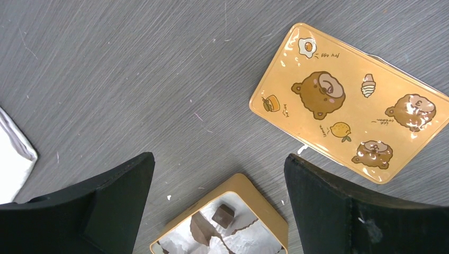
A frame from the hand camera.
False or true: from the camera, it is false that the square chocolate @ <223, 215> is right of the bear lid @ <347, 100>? True
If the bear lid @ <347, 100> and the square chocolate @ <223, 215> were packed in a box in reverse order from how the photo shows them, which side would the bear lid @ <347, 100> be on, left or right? Left
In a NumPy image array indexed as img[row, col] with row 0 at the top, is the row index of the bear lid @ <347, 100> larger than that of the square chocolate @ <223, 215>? No
